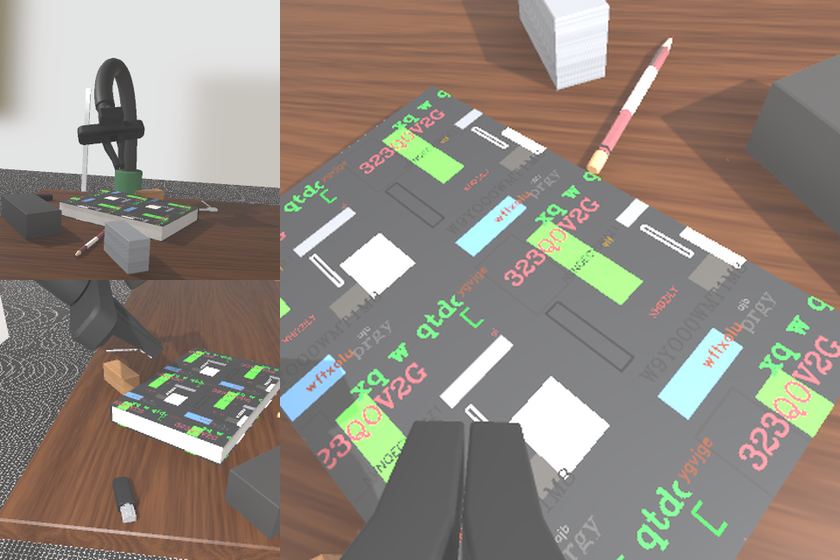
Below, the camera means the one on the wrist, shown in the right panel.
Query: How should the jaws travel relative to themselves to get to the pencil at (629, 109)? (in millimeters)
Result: right 78mm, up 77mm, forward 190mm
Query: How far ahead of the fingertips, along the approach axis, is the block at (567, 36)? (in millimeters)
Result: 201mm
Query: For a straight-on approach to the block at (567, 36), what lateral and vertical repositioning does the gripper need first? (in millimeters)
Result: right 45mm, up 115mm
